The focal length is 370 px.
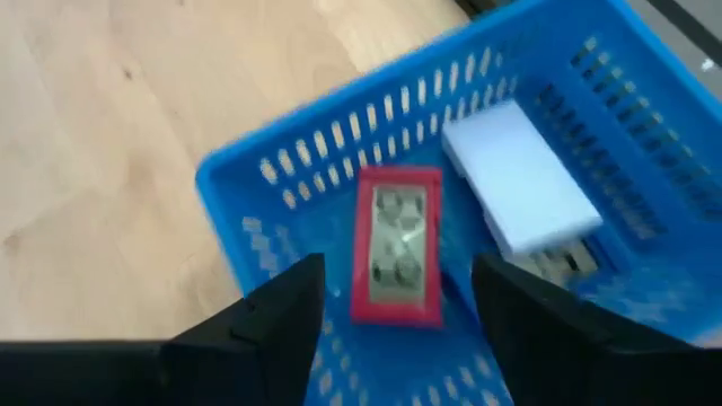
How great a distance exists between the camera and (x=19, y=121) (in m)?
0.189

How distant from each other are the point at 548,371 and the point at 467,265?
80 mm

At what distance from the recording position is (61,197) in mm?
177

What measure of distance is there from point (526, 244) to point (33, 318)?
0.693 ft

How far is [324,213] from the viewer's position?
0.533 feet

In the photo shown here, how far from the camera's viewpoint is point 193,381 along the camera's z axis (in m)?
0.040

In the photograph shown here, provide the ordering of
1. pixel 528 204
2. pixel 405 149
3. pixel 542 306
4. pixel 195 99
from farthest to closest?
pixel 195 99 → pixel 405 149 → pixel 528 204 → pixel 542 306

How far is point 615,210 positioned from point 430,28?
4.90 inches

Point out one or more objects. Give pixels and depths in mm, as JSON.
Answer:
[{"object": "red block", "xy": [396, 244], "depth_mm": 136}, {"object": "blue bin", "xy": [282, 181], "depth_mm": 135}]

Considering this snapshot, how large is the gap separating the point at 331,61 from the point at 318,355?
143mm

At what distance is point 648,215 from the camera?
0.138m

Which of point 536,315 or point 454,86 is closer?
point 536,315

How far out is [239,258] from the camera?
0.105 m

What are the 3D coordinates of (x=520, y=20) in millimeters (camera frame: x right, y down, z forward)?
(54, -63, 123)

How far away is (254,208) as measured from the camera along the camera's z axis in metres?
0.129

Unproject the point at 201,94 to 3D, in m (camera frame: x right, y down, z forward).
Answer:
(-0.084, -0.057, 0.188)

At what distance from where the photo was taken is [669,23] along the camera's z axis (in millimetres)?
179

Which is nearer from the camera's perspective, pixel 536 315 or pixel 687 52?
pixel 536 315
